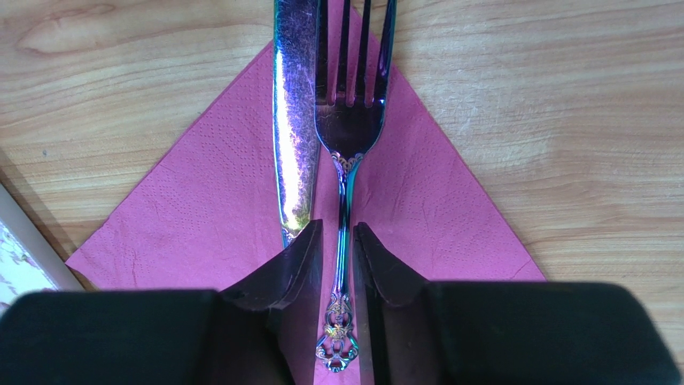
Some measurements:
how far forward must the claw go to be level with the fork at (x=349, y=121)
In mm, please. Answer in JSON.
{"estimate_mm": 22}

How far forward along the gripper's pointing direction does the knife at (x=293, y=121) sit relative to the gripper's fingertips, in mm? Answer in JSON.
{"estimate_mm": 28}

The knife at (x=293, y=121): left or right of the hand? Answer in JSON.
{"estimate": "left"}

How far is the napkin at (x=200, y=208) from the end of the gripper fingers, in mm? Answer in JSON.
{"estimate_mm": 69}

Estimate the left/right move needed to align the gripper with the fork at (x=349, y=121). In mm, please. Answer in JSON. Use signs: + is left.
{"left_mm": -5}

